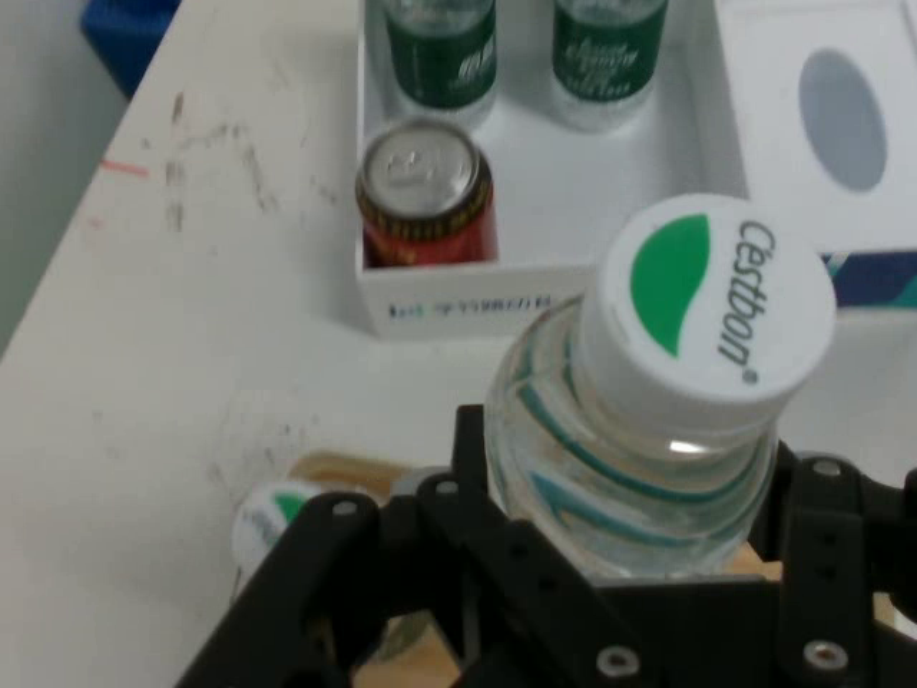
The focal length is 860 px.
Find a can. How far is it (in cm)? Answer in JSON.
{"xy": [424, 179], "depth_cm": 38.8}
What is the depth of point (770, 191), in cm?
42.1
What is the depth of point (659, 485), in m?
0.144
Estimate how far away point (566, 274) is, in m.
0.415
